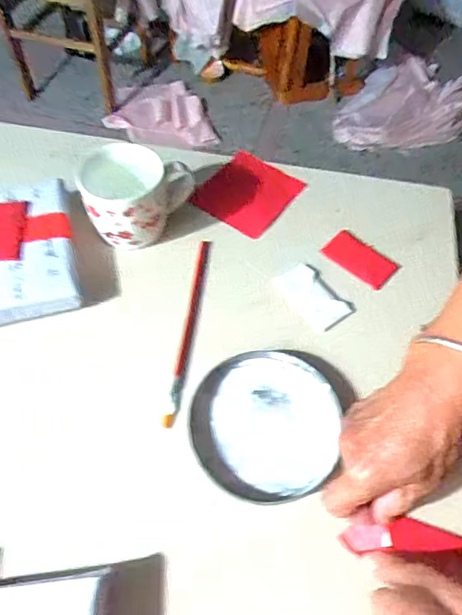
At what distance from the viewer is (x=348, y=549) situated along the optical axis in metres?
0.356

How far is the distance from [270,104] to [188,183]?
4.682 feet

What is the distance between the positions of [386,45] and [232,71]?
0.549m

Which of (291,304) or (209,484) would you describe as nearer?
(209,484)

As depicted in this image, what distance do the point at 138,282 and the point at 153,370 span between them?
10.3 cm

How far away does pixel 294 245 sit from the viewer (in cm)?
50.8

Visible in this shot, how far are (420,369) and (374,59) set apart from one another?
1.699 metres

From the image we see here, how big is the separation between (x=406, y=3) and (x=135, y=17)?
925mm

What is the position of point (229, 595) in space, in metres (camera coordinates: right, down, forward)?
(-0.001, 0.212, 0.342)

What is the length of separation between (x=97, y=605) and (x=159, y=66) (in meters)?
1.811

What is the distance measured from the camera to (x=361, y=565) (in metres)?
0.349

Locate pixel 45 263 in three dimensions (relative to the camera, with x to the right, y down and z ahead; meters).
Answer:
(-0.179, -0.042, 0.450)

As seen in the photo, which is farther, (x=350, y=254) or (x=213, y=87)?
(x=213, y=87)

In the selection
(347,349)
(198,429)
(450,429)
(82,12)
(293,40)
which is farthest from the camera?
(293,40)

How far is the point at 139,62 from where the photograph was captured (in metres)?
1.740

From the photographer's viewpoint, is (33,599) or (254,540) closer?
(33,599)

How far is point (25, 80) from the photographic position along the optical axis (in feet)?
5.296

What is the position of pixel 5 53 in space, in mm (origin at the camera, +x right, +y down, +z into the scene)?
(-727, -822, 1504)

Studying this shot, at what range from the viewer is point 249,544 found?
360 millimetres

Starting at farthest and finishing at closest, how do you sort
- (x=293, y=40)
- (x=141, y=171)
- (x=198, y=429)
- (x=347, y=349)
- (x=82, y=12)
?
1. (x=293, y=40)
2. (x=82, y=12)
3. (x=141, y=171)
4. (x=347, y=349)
5. (x=198, y=429)

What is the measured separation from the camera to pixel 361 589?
1.119ft

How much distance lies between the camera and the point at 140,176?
0.497m

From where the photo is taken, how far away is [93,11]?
1479 mm
